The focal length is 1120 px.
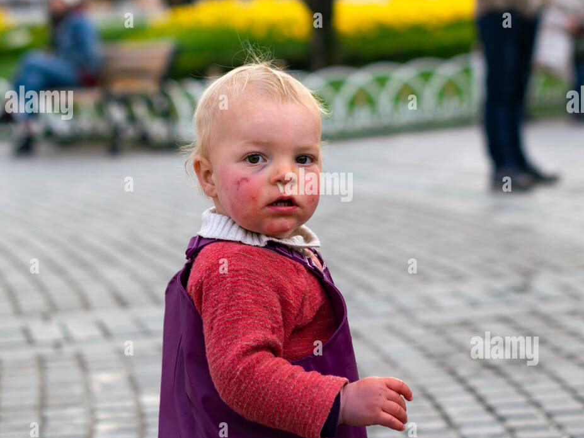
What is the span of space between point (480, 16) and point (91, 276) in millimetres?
3790

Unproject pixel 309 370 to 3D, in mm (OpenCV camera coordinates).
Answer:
(30, 264, 1961)

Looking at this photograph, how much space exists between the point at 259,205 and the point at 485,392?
2489 millimetres

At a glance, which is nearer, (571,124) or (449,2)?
(571,124)

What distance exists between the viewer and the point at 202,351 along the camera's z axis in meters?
1.97

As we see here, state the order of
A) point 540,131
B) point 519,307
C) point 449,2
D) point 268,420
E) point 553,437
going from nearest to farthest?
1. point 268,420
2. point 553,437
3. point 519,307
4. point 540,131
5. point 449,2

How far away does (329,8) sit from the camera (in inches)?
599

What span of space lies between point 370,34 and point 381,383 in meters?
16.1

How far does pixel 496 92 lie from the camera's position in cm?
852

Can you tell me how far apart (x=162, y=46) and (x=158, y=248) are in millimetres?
6223

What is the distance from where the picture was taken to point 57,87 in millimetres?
12835

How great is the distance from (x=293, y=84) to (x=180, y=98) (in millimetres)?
10837

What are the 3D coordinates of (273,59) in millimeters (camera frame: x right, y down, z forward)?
(-36, -318, 2240)

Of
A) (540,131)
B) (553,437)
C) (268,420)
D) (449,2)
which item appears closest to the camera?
(268,420)

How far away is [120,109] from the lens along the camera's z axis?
13297 millimetres

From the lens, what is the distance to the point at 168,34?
19.0 metres

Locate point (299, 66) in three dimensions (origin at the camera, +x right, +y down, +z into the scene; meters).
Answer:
(0.11, -2.17, 16.01)

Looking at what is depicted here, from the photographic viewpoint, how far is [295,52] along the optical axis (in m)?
16.4

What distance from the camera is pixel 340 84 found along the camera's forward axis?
1370 cm

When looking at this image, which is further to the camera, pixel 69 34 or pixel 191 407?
pixel 69 34

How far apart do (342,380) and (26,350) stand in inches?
135

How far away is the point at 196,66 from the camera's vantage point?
15.8 m

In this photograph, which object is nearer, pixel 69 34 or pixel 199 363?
pixel 199 363
